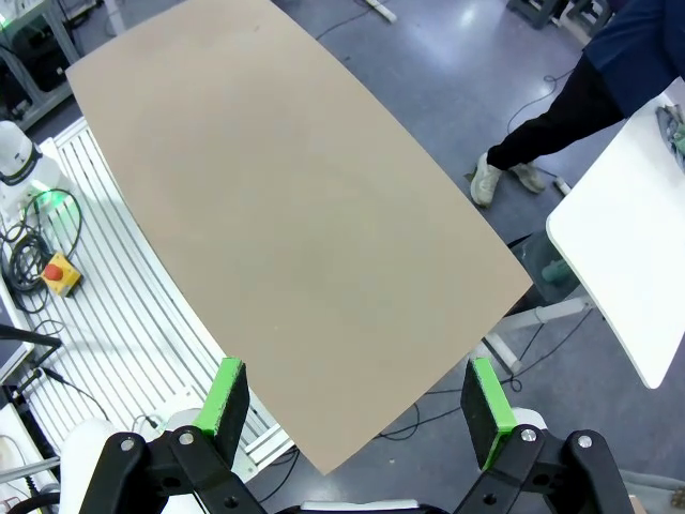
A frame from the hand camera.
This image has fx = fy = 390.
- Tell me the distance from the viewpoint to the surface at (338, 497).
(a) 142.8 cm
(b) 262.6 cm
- a
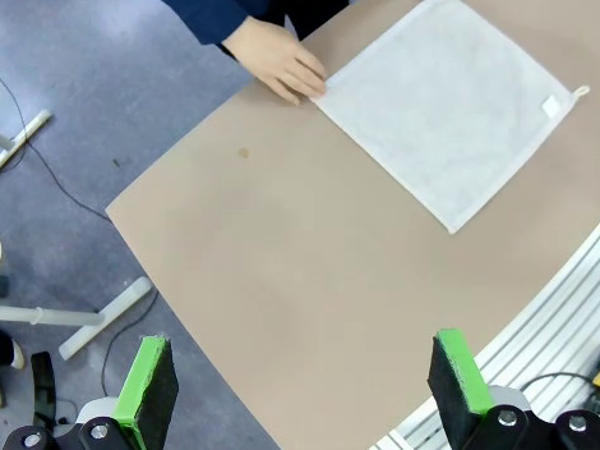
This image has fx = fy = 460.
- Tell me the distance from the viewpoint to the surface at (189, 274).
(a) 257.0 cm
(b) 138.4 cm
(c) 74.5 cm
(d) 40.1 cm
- c
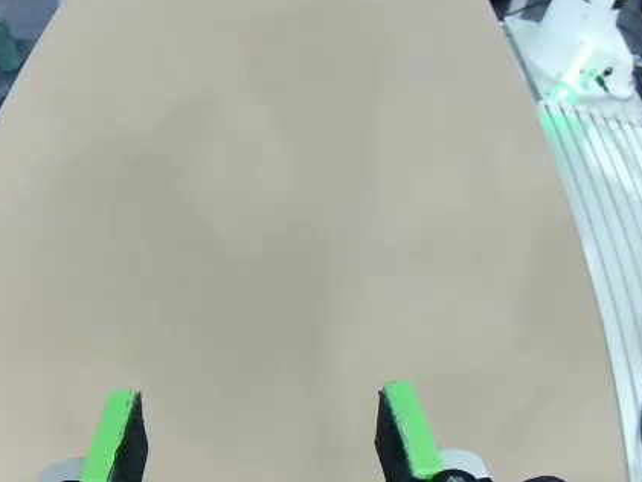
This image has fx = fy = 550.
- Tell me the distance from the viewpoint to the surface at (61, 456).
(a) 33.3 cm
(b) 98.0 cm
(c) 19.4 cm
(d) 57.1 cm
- a
